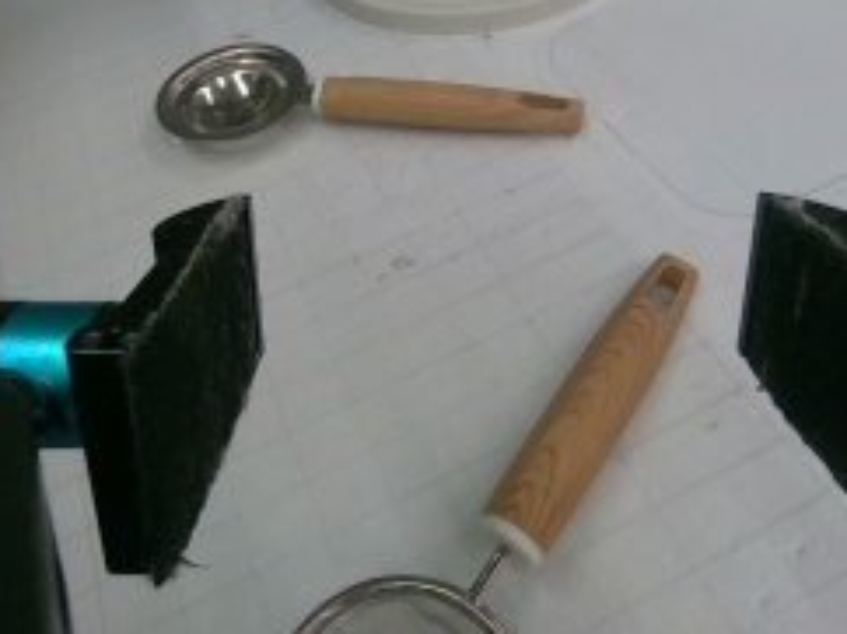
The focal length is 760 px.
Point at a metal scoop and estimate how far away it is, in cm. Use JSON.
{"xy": [383, 99], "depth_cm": 34.3}
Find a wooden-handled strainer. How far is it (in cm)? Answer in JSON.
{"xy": [593, 411], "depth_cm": 23.2}
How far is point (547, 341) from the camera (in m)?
0.273
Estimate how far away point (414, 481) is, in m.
0.247
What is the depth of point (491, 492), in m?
0.241
